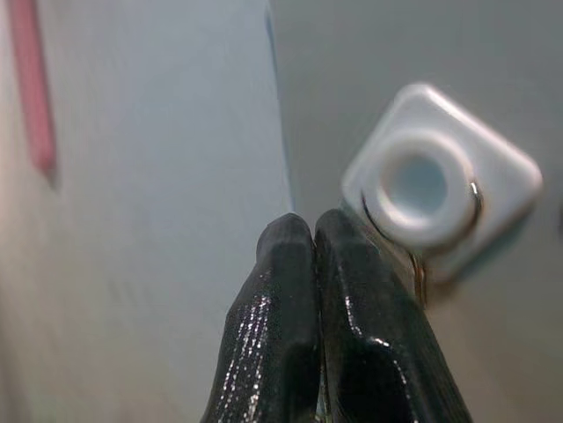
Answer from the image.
**Question:** Tell me how far into the scene the spot at pixel (447, 372) sits, measured from the camera.
A: 12.3 cm
B: 6.0 cm
**Answer:** B

**Question:** Checking: how far is the spot at pixel (491, 16) from my camera right now?
A: 43.2 cm
B: 8.0 cm
C: 24.6 cm
D: 14.0 cm
**Answer:** B

**Question:** Between the spot at pixel (46, 121) and the spot at pixel (414, 263), how far is it?
A: 20.4 cm
B: 45.6 cm
C: 68.3 cm
D: 30.5 cm
**Answer:** B

**Question:** Tell me the distance from the viewpoint to the spot at pixel (221, 101).
A: 16.4 cm
B: 24.1 cm
**Answer:** A

**Question:** What's the z-distance of the spot at pixel (46, 121) from the camera?
A: 41.2 cm
B: 20.0 cm
**Answer:** A

**Question:** How far is the spot at pixel (414, 263) from where the picture was taken?
A: 15.3 cm
B: 9.6 cm
**Answer:** B

